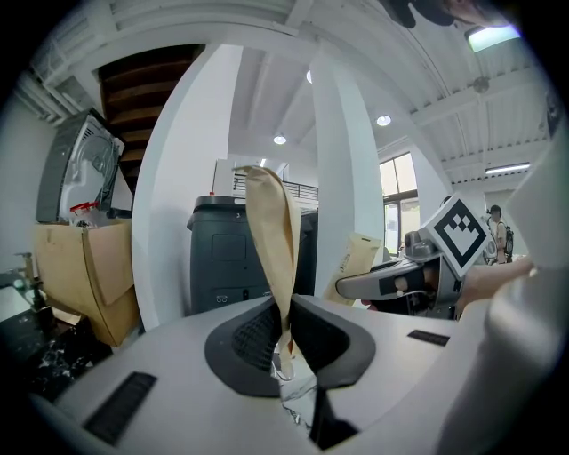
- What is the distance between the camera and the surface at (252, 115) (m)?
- About 3.735 m.
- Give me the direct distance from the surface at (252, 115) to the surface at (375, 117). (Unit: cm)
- About 421.7 cm.
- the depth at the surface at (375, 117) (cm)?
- About 322.4 cm.
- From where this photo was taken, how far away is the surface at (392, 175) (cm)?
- About 463.8 cm.
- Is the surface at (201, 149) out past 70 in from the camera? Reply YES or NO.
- NO.
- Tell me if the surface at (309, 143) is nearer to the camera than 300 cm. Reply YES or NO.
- NO.
